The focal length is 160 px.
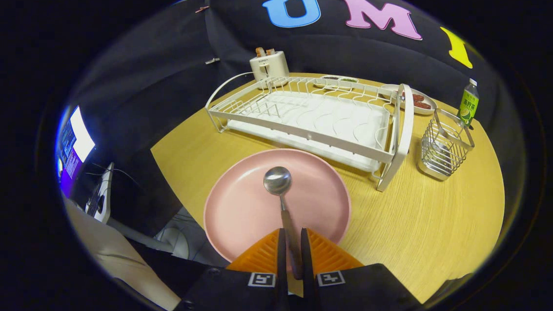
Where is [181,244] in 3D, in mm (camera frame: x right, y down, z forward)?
(-725, 711, 836)

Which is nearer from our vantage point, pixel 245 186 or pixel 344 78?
pixel 245 186

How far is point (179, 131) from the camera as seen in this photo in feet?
1.764

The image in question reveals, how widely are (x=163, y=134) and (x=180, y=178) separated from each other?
74.8 cm

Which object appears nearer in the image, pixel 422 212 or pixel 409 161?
pixel 422 212

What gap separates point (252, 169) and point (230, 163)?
82 mm

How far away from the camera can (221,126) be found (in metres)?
0.444

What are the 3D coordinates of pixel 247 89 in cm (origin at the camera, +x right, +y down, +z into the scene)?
(-9.0, -22.3, 43.2)

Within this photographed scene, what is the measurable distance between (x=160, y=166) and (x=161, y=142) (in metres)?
0.192

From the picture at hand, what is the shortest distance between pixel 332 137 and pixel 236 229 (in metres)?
0.189

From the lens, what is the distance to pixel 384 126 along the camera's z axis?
29.1cm

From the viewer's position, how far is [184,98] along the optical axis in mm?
842

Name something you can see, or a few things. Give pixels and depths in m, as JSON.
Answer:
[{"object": "dish rack", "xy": [314, 116], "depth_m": 0.369}, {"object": "metal spoon", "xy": [280, 192], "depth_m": 0.221}, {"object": "pink plate", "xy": [240, 209], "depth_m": 0.215}]

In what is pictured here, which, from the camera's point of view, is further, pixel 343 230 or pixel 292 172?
pixel 292 172

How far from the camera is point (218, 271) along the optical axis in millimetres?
60

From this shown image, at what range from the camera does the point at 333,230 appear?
158mm

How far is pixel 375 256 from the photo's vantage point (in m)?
0.124

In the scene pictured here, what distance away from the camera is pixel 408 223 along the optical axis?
0.451 ft
